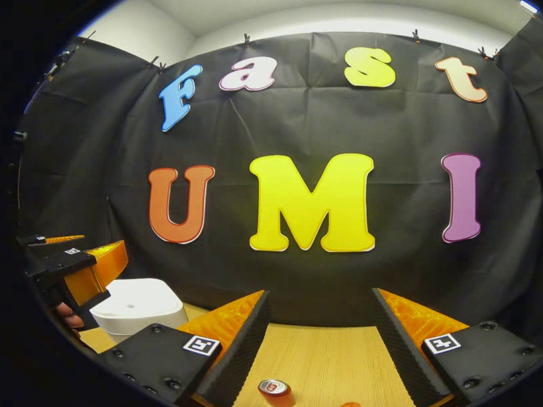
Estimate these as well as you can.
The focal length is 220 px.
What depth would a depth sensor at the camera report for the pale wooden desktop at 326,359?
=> approx. 43.5 cm
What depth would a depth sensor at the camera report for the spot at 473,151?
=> approx. 42.4 cm
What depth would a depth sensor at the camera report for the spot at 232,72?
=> approx. 70.8 cm
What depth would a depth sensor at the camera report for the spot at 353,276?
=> approx. 53.4 cm
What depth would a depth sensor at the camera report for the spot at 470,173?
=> approx. 42.4 cm
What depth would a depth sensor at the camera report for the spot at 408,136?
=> approx. 50.1 cm
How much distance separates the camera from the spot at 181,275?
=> approx. 70.3 cm
